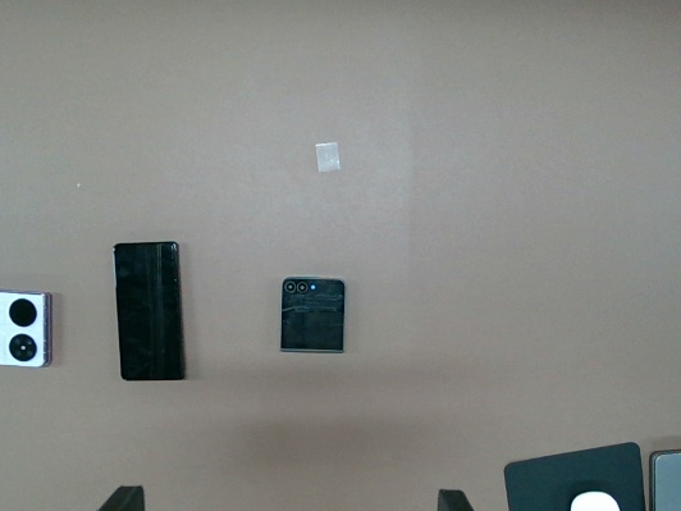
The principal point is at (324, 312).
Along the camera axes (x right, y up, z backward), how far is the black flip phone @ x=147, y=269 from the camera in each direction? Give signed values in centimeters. (-19.8, 4.9, -55.6)
